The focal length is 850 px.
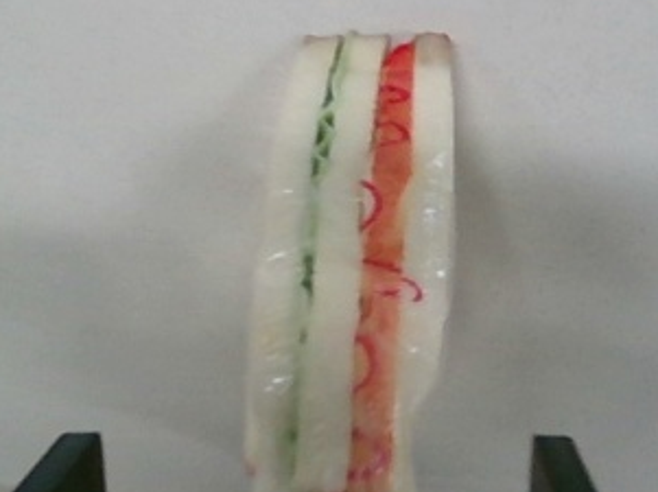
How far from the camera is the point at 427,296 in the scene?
0.692 ft

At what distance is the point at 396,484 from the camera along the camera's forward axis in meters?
0.212

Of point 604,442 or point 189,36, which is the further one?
point 604,442

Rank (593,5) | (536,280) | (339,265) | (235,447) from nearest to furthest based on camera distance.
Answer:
1. (339,265)
2. (593,5)
3. (536,280)
4. (235,447)

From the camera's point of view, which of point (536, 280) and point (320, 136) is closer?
point (320, 136)

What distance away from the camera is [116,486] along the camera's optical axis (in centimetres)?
31.7

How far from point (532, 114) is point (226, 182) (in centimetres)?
10.1

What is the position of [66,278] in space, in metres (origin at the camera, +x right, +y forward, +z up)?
(-0.088, 0.295, -0.010)

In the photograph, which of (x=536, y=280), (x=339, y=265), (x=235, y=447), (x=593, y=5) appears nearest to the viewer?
(x=339, y=265)

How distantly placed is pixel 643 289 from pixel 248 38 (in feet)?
0.502

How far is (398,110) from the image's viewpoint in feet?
0.714

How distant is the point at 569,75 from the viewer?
0.258m

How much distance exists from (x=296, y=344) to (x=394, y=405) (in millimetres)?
28

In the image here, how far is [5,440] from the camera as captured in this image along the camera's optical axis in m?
0.316

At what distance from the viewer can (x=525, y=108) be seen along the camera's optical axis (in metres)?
0.263

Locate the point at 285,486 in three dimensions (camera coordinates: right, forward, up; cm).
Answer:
(-1.1, 22.2, -6.1)

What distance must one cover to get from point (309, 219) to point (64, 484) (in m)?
0.094

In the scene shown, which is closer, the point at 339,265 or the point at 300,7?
the point at 339,265

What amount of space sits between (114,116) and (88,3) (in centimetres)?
3.6

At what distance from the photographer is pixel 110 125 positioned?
0.277 meters

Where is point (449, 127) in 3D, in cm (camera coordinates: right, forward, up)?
(3.2, 21.9, 3.1)

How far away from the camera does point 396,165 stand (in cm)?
21.2
